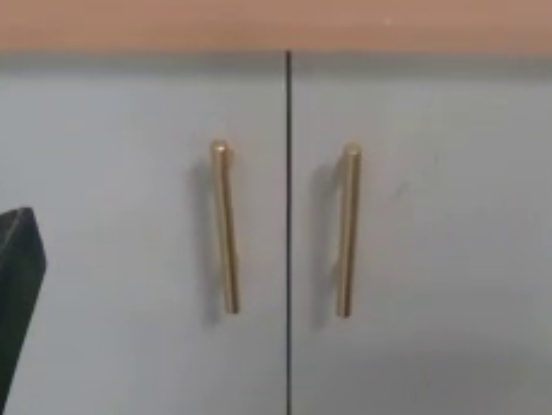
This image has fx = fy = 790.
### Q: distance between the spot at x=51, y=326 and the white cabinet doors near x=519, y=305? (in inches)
Estimated: 13.4 in.

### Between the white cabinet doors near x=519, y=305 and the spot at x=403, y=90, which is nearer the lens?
The spot at x=403, y=90 is in front.

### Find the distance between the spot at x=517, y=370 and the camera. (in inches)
That's 24.2 in.

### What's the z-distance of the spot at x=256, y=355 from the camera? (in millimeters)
Roughly 598 mm.

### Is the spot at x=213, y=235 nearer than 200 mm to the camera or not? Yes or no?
No

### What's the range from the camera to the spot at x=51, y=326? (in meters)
Its depth is about 0.577 m.

